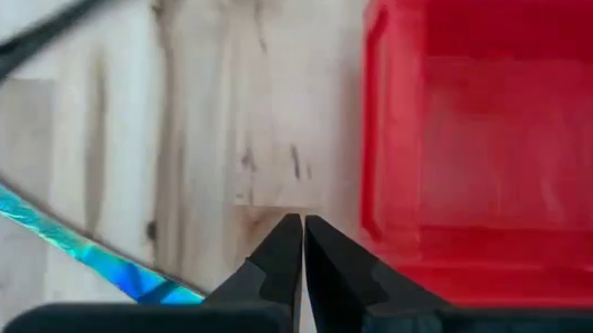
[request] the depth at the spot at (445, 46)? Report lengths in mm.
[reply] 165 mm
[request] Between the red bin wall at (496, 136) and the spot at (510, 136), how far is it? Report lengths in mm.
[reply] 6 mm
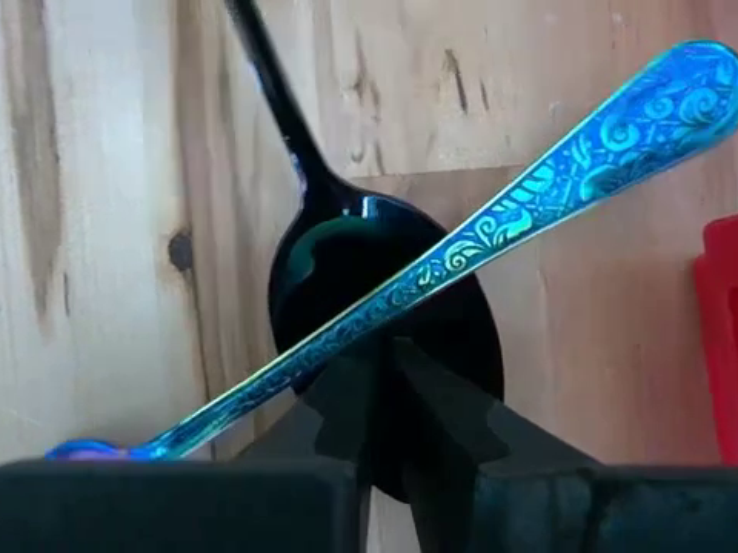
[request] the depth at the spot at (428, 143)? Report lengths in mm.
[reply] 108 mm
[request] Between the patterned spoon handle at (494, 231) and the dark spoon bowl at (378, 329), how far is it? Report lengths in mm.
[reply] 30 mm
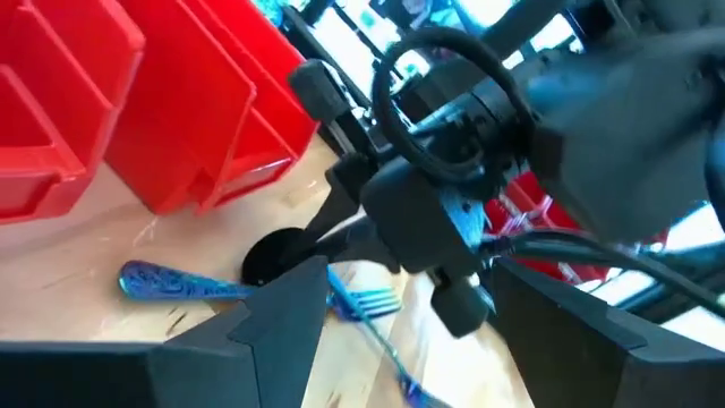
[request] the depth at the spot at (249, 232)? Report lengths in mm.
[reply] 263 mm
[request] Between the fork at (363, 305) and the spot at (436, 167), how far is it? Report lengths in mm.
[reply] 181 mm
